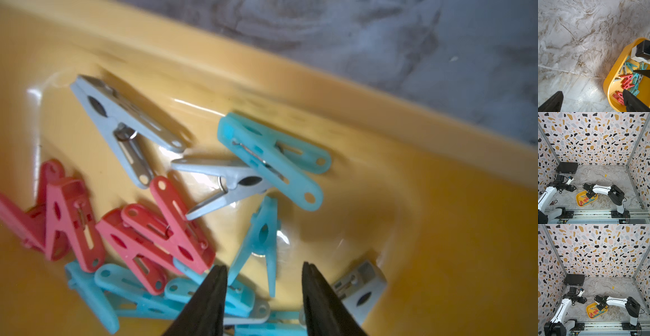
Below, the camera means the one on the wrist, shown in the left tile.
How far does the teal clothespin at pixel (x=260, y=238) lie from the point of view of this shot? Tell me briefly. 10.3 centimetres from the camera.
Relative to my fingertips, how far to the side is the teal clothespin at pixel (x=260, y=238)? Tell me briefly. 0.3 centimetres left, approximately.
